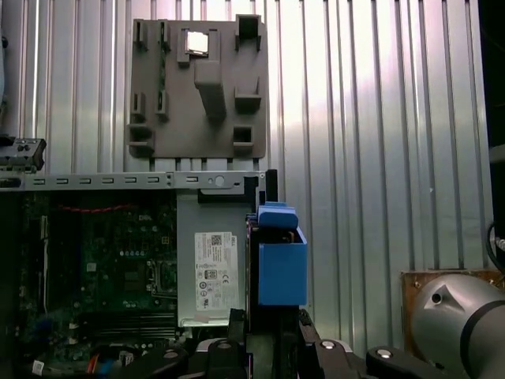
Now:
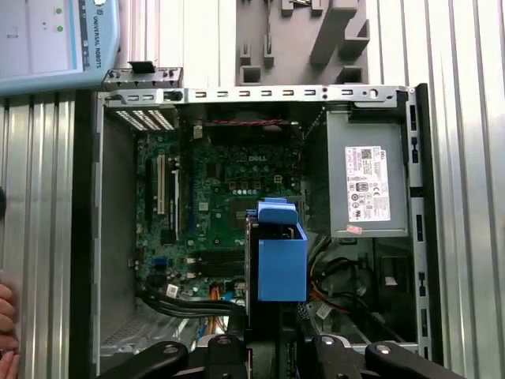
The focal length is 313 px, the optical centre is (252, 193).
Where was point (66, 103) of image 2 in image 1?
out of view
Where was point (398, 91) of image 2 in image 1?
[245, 178]
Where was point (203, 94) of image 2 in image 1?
[42, 181]
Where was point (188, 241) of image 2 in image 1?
[74, 303]
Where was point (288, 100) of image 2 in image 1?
[130, 188]
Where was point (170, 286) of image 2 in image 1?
[36, 362]
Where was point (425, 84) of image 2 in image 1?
[274, 171]
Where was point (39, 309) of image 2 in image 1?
out of view
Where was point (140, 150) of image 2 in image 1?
[26, 208]
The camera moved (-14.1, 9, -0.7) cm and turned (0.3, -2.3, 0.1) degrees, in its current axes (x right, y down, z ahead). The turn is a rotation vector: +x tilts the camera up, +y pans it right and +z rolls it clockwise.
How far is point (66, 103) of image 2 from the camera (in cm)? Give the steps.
Match in image 1: out of view, so can't triangulate
Estimated depth ~ 49.1 cm
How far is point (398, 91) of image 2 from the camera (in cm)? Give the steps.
Match in image 1: (245, 178)
Lens distortion: small
Without the rotation = (245, 178) rotated by (-0.3, 2.3, -0.1) degrees = (258, 180)
Parallax in x = 258 - 398 = -140 px
Pixels from centre = 258 - 252 = 6 px
Depth = (focal length * move right - pixels from centre * move ahead) / parallax = (313 * (-14.1) - 6 * (-0.7)) / (-140) = (-4413.3 - (-4.2)) / (-140) = -4409.1 / (-140) = 31.5 cm
